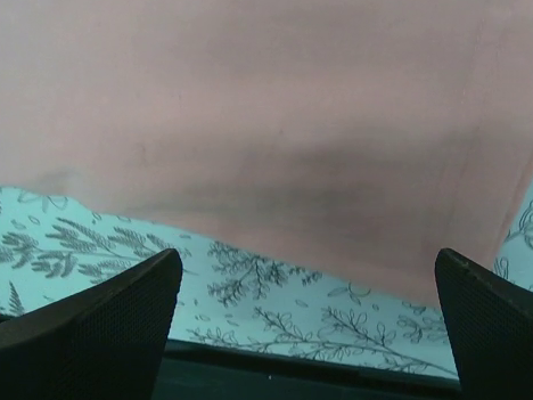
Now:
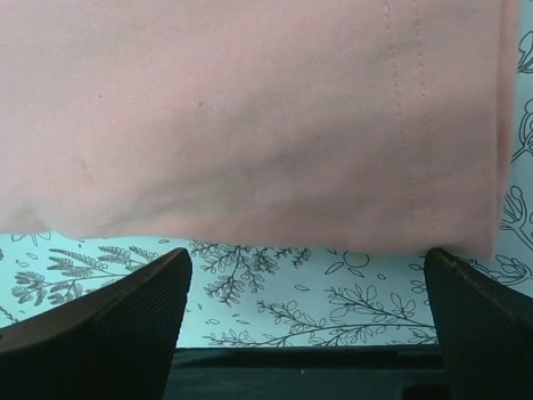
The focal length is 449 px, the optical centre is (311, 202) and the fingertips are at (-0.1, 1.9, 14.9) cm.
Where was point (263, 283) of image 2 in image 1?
[267, 292]
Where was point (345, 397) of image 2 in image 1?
out of view
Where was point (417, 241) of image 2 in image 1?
[417, 283]
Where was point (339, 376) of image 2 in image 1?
[305, 387]
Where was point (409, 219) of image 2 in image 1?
[417, 265]
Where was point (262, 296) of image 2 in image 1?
[261, 304]
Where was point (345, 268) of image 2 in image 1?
[347, 294]
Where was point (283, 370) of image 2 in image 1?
[250, 374]
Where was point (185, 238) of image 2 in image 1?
[208, 238]
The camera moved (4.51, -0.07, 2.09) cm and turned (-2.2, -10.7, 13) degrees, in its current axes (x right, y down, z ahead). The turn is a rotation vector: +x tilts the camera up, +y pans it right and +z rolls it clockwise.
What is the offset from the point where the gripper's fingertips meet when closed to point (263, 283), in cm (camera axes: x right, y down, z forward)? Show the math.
In image 1: (267, 292)
Lens distortion: small
Without the rotation = (267, 292) rotated by (2.2, 10.7, -13) degrees = (370, 273)
Disparity in x = 370 − 263 = 107 px
Pixels from centre = 370 − 311 = 59 px
Depth = (focal length × move right − pixels from centre × move ahead) / disparity = (449 × 4.51 − 59 × 2.09) / 107 = (2024.99 − 123.31) / 107 = 1901.68 / 107 = 17.8 cm
Right of the camera = (x − centre x) × depth / focal length = (263 − 311) × 17.8 / 449 = -1.9 cm
Down from the camera = (y − centre y) × depth / focal length = (283 − 202) × 17.8 / 449 = 3.2 cm
From the fingertips = (right, down, depth) − fingertips = (-1.9, 3.2, 17.8) − (-0.1, 1.9, 14.9) = (-1.8, 1.3, 2.9) cm
Between the fingers? no
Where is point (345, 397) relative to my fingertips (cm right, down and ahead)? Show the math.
In image 1: out of view, so can't triangulate
Depth by eye ≈ 20.3 cm
Right of the camera = (x − centre x) × depth / focal length = (345 − 311) × 20.3 / 449 = 1.5 cm
Down from the camera = (y − centre y) × depth / focal length = (397 − 202) × 20.3 / 449 = 8.8 cm
From the fingertips = (right, down, depth) − fingertips = (1.5, 8.8, 20.3) − (-0.1, 1.9, 14.9) = (1.6, 6.9, 5.4) cm
Between the fingers? no
